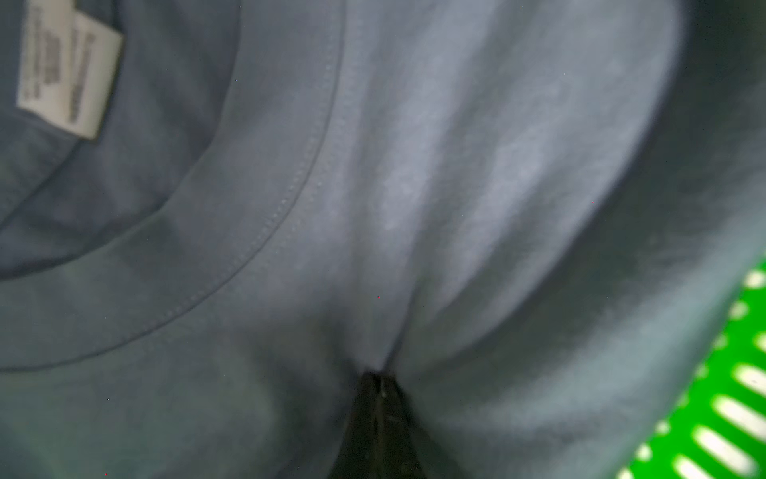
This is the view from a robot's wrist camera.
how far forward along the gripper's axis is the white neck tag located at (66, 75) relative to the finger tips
2.5 cm
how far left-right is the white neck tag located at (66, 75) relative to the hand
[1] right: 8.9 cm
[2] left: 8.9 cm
2
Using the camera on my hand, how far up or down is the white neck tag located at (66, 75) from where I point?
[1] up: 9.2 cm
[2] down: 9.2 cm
1
